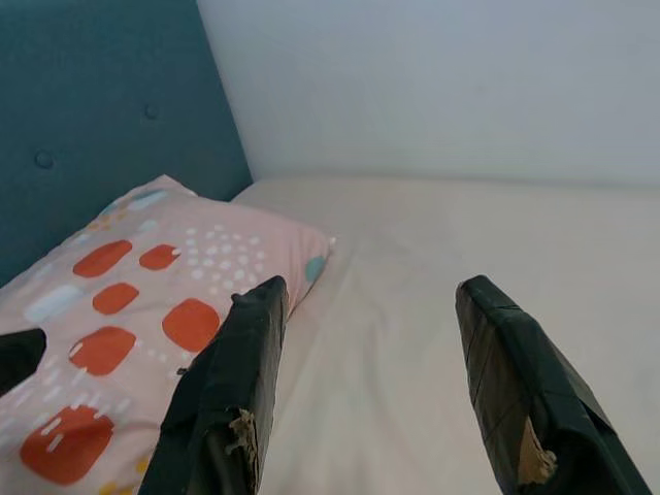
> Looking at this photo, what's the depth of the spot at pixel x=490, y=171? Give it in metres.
approximately 0.795 m
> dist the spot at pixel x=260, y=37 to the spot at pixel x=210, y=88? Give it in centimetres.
approximately 14.7 cm
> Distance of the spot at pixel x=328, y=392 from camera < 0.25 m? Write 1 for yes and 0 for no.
0
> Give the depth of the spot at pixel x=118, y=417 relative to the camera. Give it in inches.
approximately 15.6 in
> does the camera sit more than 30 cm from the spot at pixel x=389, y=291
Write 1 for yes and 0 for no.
1
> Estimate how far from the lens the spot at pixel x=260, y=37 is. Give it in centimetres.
approximately 82.9 cm
